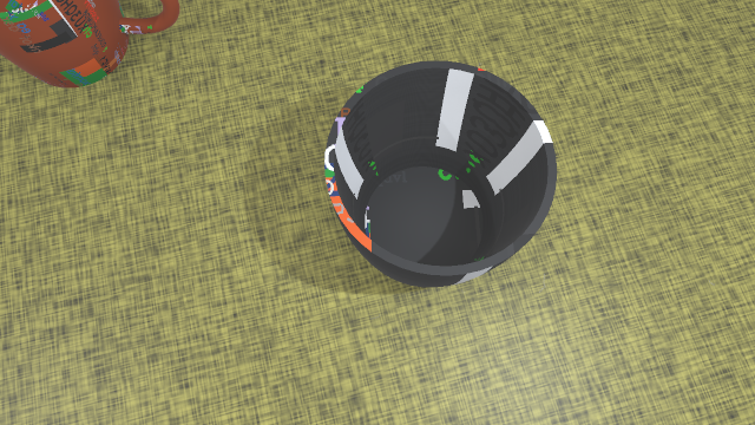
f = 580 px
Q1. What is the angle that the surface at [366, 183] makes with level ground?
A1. 78 deg

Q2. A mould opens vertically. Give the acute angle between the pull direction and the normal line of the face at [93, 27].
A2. 85 deg

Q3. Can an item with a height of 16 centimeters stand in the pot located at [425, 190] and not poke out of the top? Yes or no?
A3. No

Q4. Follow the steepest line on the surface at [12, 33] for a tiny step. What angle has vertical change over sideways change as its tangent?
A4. 89 deg

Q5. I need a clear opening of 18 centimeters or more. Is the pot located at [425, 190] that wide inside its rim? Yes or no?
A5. No

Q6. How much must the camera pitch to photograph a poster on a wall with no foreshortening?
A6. 72 deg

